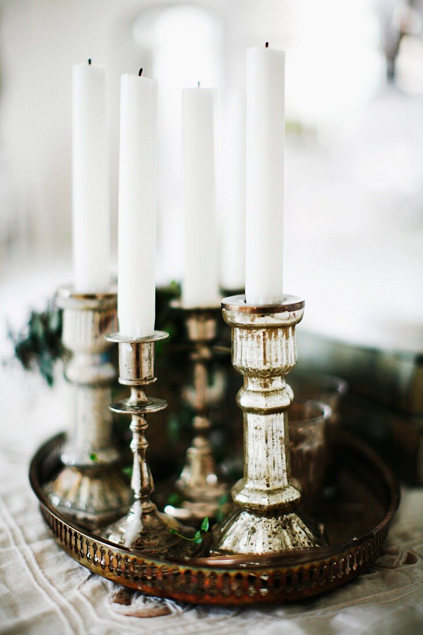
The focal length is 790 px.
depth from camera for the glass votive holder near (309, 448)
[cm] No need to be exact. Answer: 71cm
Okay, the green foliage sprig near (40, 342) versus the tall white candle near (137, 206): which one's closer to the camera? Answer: the tall white candle
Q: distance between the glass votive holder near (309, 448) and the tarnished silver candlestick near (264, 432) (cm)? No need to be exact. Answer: 10cm
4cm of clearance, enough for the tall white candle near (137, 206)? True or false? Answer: true
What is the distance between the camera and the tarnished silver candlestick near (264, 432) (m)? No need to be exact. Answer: 0.62m
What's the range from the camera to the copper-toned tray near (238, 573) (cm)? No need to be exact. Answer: 58cm
